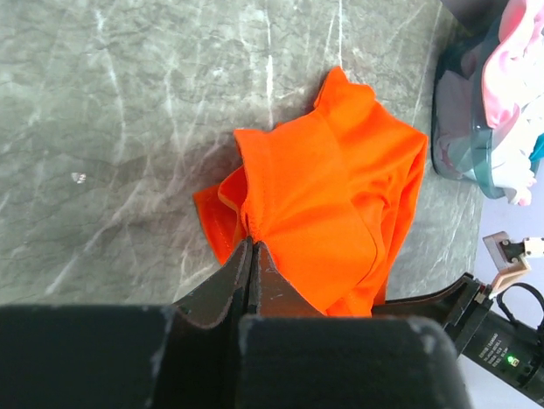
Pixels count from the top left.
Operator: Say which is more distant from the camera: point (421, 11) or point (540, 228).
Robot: point (540, 228)
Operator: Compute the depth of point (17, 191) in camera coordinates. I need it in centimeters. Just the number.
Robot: 17.2
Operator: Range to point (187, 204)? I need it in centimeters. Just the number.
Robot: 24.1
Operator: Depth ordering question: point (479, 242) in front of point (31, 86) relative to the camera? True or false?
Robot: False
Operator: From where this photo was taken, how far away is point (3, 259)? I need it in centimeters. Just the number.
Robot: 17.1
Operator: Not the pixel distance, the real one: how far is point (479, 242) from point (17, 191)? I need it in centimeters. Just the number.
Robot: 81.7
